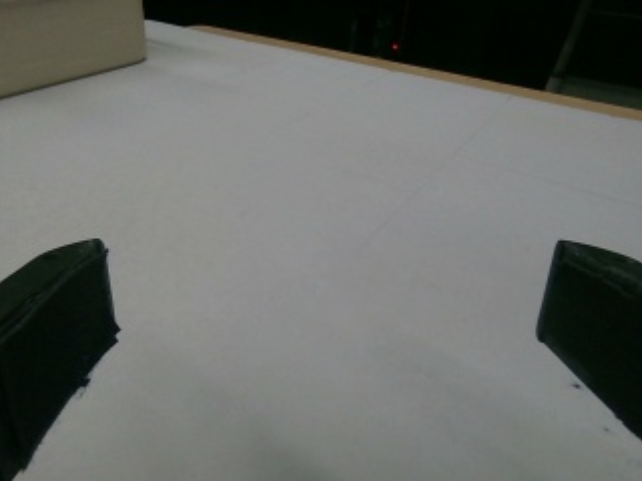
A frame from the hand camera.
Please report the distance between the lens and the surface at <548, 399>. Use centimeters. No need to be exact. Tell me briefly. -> Somewhere near 16 cm.
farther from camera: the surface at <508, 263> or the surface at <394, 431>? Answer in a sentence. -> My answer is the surface at <508, 263>.
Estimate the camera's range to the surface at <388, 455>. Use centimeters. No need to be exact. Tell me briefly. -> Roughly 13 cm.
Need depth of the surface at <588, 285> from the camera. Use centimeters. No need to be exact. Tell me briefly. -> 8 cm or so.
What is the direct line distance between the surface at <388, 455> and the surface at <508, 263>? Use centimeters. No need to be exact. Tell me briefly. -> Around 12 cm.
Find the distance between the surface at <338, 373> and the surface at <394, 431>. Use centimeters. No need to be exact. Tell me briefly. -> About 3 cm.
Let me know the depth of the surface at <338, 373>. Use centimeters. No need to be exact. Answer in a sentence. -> The surface at <338, 373> sits about 16 cm away.
